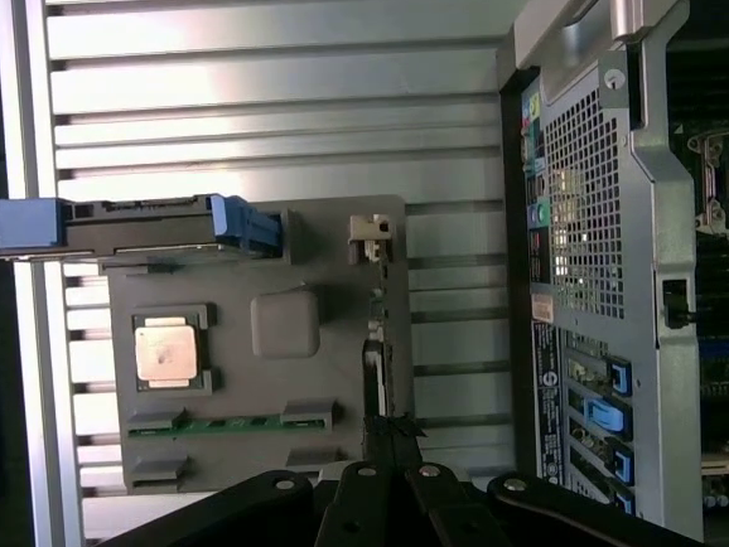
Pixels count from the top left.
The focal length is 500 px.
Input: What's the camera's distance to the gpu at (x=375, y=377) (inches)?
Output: 11.3 inches
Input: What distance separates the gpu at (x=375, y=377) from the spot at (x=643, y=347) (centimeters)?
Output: 14.0 centimeters
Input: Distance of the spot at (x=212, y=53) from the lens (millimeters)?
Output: 365 millimeters
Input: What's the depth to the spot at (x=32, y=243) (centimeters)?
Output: 20.6 centimeters
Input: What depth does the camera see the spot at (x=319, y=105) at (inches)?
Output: 14.4 inches
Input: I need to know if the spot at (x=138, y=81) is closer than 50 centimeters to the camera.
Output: Yes
